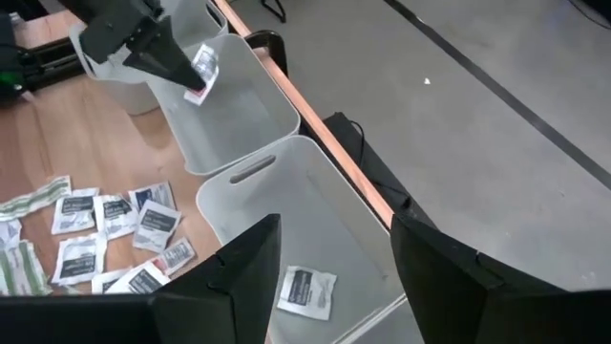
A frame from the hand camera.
If the white sachet at [79, 264] were nudged slightly to the right in the image, would the gap between it and the white alcohol wipe packet at [308, 285] in the photo shrink? yes
Making a two-panel strip of the white alcohol wipe packet at [308, 285] and the white sachet at [79, 264] arranged as they are in the photo, which panel goes on the right, the white alcohol wipe packet at [308, 285] or the white sachet at [79, 264]? the white alcohol wipe packet
